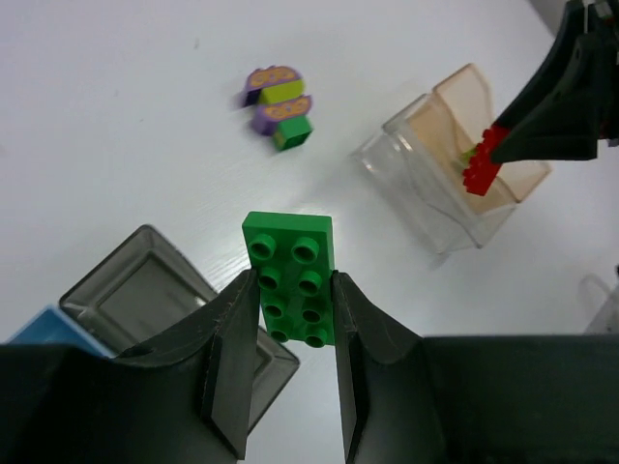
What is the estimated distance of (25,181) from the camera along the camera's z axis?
1.030ft

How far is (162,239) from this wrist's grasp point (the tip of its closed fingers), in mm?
169

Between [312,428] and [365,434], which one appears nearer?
[365,434]

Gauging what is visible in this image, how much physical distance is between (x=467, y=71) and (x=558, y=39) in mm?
144

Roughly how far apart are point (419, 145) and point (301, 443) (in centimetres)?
35.4

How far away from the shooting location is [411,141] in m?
0.466

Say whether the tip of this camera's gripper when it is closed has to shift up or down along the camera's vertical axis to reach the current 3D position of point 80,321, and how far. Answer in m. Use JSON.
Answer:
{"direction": "down", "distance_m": 0.045}

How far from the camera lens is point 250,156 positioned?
389 mm

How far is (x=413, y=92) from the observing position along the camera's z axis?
0.487 meters

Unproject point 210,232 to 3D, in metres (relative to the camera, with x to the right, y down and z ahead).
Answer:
(-0.097, 0.000, 0.357)

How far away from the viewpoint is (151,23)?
387mm

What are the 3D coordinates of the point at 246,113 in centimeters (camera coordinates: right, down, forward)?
(-7.1, -12.6, 39.9)

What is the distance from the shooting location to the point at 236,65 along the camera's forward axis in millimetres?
409

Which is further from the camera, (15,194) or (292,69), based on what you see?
(292,69)

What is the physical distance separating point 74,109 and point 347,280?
0.337 metres

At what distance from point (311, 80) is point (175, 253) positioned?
0.863 ft

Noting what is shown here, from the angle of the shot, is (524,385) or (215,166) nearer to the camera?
(524,385)

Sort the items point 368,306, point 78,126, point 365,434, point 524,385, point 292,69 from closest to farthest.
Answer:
point 524,385, point 365,434, point 368,306, point 78,126, point 292,69

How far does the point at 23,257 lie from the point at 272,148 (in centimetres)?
24.0

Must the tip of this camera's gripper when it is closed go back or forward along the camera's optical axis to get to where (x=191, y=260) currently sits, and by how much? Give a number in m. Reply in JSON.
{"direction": "forward", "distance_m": 0.195}

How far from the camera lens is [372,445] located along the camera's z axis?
0.071 meters

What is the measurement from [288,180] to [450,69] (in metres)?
0.301

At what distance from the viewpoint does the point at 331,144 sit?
0.425 meters

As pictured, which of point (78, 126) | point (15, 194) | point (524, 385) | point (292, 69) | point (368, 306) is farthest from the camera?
point (292, 69)

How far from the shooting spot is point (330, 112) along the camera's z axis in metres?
0.436

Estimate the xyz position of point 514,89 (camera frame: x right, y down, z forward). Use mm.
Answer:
(297, -212, 556)

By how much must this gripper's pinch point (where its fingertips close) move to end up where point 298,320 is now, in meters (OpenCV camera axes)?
(0.000, 0.019, 0.014)
